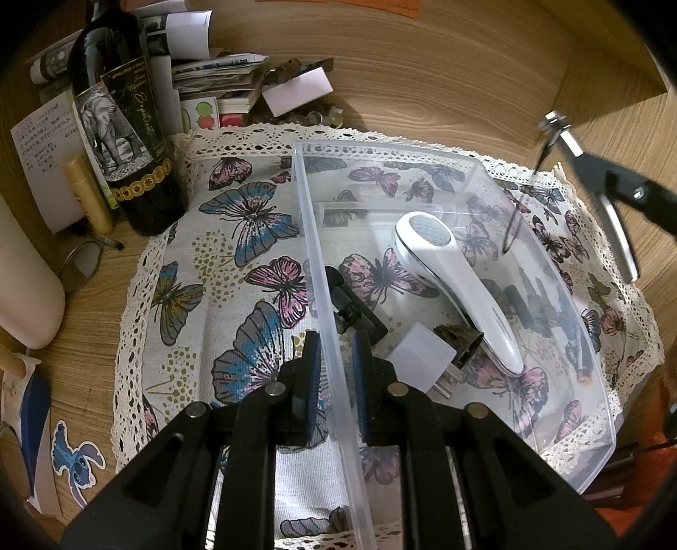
direct distance the spot at [137, 393]–the spot at [262, 128] (centimeters) = 25.6
d(the spot at [514, 194], the spot at [516, 220]) (centimeters) = 22.3
the spot at [183, 226] distance from the spot at [408, 193] (centimeters) = 20.2
